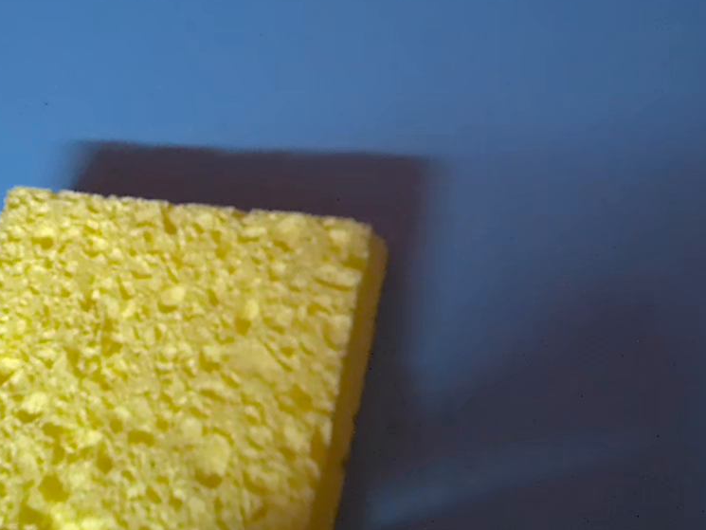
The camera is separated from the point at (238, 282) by 10.1cm.
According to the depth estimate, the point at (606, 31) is 11.6cm from the camera.
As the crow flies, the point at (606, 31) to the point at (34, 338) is 10.9cm.
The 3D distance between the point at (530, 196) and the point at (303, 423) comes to 5.1cm.
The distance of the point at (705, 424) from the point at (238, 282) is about 6.7cm.
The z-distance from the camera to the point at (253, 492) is 9.1cm.
